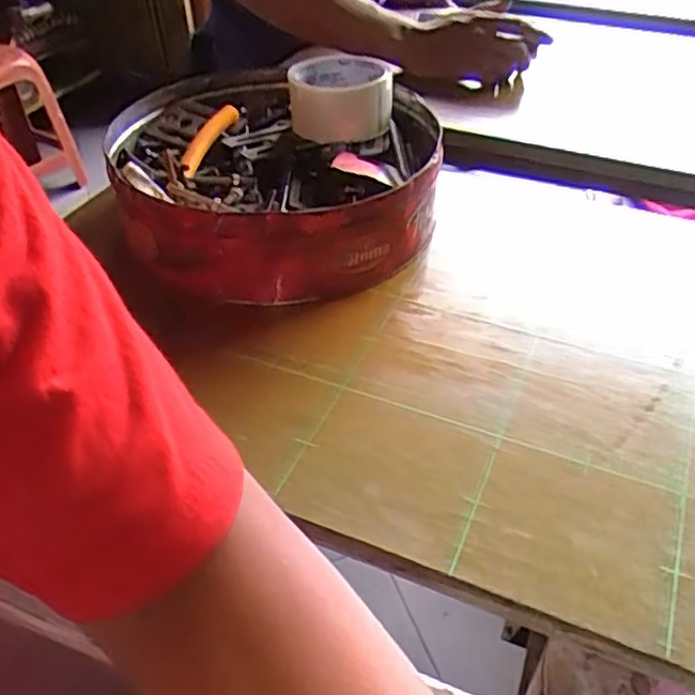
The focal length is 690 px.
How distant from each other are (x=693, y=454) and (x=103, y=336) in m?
0.33

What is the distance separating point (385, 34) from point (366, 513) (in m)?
0.62

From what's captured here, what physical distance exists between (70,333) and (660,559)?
0.969ft

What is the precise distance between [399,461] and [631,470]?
0.13m

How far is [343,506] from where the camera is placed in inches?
14.67

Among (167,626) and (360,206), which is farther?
(360,206)

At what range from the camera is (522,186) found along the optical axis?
69.8 cm

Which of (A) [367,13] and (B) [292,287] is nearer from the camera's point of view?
(B) [292,287]

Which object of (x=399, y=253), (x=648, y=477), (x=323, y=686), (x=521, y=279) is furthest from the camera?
(x=521, y=279)

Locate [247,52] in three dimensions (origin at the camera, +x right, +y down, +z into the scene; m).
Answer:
(-0.120, -0.355, 0.832)

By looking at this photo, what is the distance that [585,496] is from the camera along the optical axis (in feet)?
1.23

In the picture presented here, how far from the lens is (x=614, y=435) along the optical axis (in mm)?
403

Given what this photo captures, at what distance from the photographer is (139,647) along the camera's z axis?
0.23m

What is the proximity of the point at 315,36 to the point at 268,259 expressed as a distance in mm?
480

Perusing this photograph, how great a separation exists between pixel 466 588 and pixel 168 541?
0.17 metres

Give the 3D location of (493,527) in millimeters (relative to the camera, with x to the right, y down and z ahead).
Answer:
(76, 94, 360)

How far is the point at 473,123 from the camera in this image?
0.79m

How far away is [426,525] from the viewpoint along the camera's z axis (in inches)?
14.25

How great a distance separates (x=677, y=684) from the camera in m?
0.31

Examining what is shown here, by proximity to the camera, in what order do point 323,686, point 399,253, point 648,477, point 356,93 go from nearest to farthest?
point 323,686 < point 648,477 < point 399,253 < point 356,93

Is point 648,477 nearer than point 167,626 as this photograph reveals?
No

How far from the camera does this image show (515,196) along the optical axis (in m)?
0.72

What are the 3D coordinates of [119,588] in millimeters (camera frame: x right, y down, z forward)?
(-74, 78, 224)
